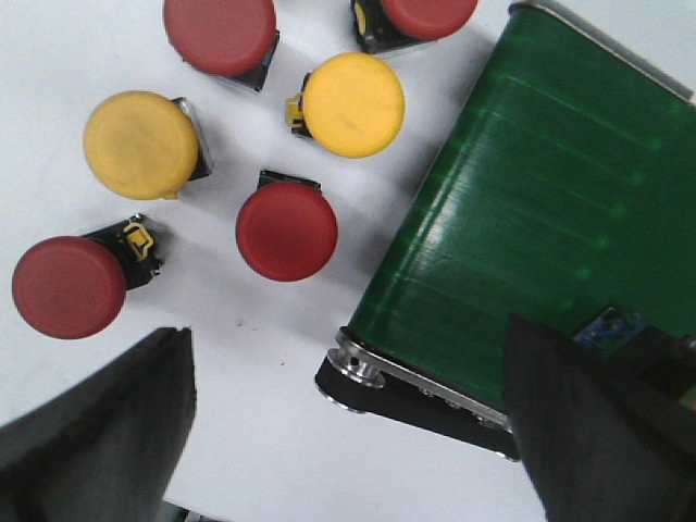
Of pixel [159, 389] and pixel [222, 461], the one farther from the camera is pixel [222, 461].
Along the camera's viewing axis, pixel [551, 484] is 9.8 cm out.
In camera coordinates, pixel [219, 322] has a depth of 28.1 cm.
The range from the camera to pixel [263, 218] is 19.9 cm.
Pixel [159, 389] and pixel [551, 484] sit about 7.2 cm from each other.
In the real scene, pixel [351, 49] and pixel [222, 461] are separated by 22.8 cm, point to point.
